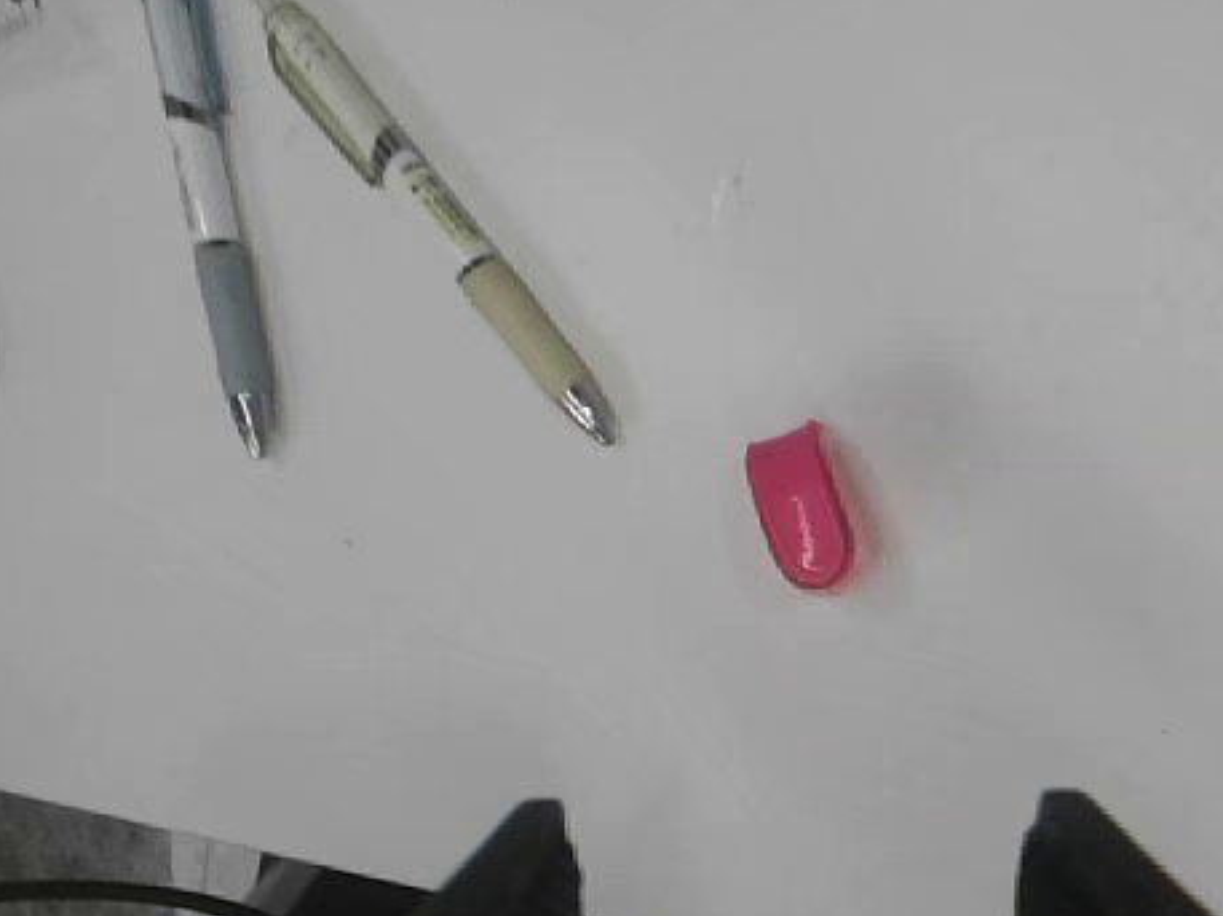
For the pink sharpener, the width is 0.022 m.
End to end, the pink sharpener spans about 0.038 m.
